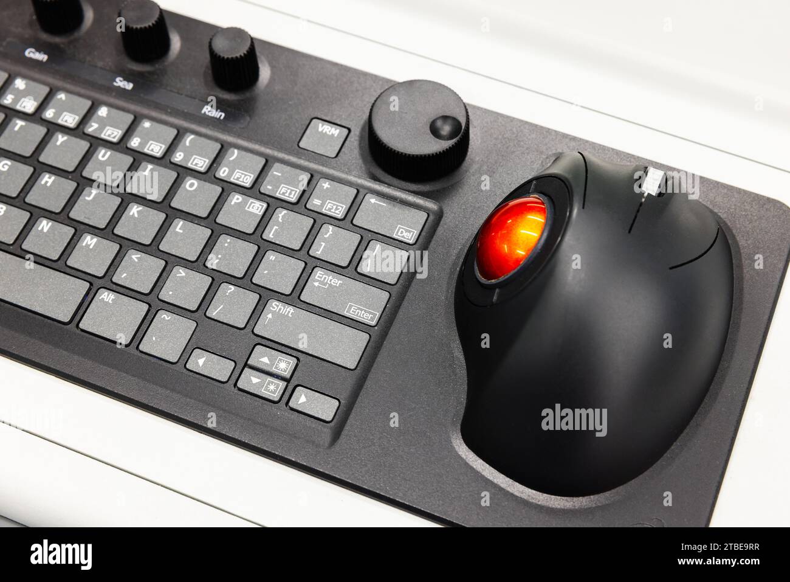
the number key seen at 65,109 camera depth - 49.5 centimeters.
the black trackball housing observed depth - 40.3 centimeters.
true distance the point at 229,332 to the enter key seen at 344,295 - 4.7 centimeters.
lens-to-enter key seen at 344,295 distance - 45.5 centimeters.
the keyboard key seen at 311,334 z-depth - 44.9 centimeters.
